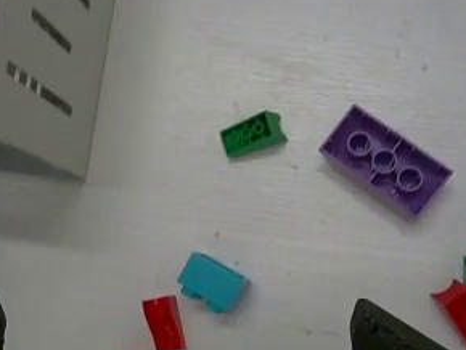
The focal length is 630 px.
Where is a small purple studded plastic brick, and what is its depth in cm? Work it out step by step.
Pixel: (363, 146)
Opposite edges: (335, 129), (433, 196)
Span in pixels = sqrt((433 - 335)**2 + (196 - 129)**2) = 119 px
Physical span ~ 6.3 cm
Depth = focal length * physical span / span in pixels = 630 * 6.3 / 119 = 33.4 cm
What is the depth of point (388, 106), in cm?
35.6
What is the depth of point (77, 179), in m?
0.39
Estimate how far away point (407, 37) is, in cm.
35.7
